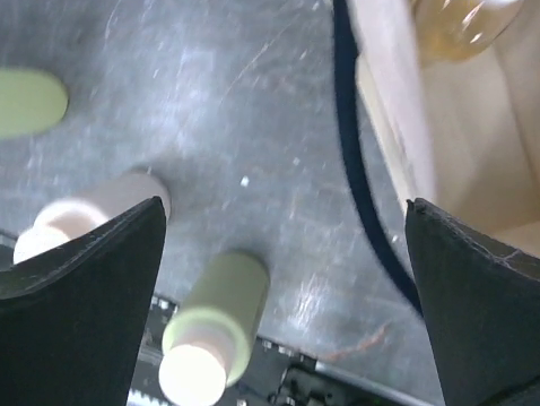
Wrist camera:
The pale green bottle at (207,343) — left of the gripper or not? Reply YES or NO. YES
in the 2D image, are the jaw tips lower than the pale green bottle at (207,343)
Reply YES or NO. NO
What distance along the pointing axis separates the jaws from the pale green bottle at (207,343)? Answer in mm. 15
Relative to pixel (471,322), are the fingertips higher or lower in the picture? higher
